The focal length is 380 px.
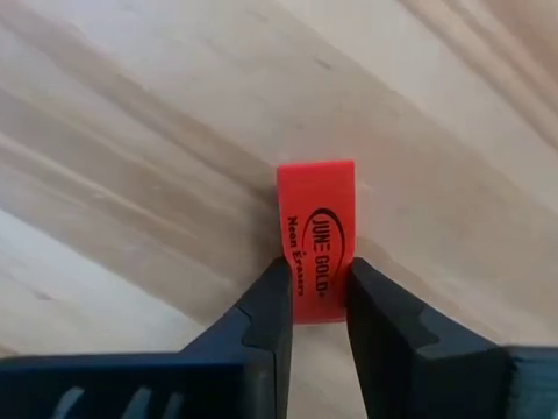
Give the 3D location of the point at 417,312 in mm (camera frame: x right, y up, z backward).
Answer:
(27, -20, -73)

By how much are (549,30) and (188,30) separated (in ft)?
0.30

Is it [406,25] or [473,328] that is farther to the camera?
[473,328]

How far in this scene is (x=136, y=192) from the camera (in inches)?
4.20

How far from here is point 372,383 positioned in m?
0.08

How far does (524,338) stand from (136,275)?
124 millimetres

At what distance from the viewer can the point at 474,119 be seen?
100 millimetres

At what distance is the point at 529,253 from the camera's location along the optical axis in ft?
0.36

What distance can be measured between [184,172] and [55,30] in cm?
4.7

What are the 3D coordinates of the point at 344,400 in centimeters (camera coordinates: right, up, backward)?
(2.2, -6.5, -12.6)

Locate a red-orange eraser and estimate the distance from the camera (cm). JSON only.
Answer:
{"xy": [316, 238], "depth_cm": 9.9}

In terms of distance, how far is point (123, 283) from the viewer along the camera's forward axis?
0.377 feet

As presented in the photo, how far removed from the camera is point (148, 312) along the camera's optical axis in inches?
4.64

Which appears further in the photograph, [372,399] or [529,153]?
[529,153]

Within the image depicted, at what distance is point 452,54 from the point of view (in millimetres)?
95

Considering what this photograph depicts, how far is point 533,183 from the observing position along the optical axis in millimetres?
104

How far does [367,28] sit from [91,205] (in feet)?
0.29
